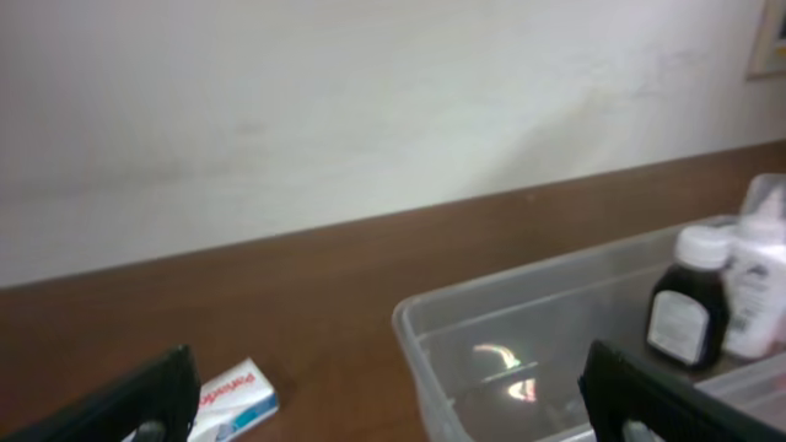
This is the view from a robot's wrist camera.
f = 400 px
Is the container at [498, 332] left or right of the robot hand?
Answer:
right
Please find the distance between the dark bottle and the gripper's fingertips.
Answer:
30 cm
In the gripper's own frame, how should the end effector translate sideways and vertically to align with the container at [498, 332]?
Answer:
8 cm right, 14 cm down
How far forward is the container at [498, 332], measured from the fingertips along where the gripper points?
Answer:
17 cm
